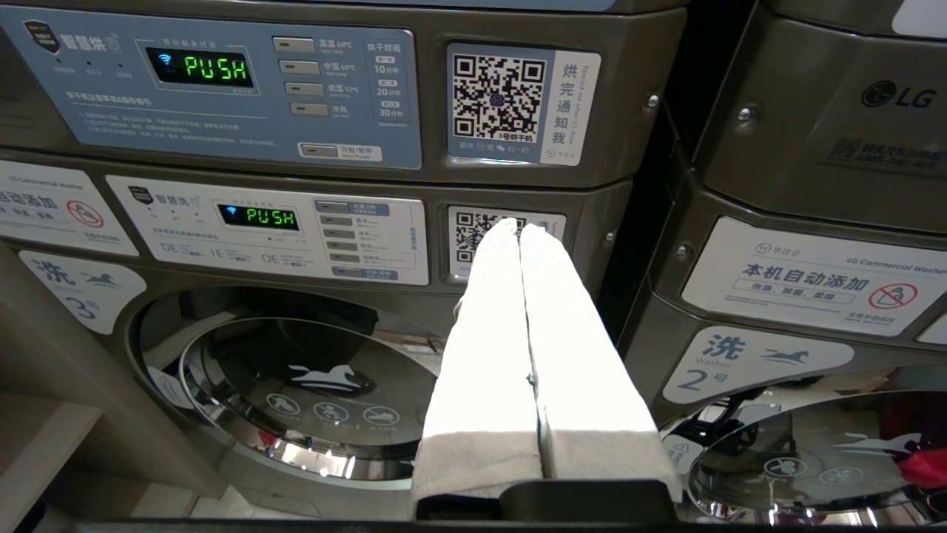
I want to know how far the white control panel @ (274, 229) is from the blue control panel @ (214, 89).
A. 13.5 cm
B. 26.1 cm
A
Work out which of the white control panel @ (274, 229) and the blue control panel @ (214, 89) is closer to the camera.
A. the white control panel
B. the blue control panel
B
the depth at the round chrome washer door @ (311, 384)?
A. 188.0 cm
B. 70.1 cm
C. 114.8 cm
B
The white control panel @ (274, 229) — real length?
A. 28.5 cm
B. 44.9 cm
A
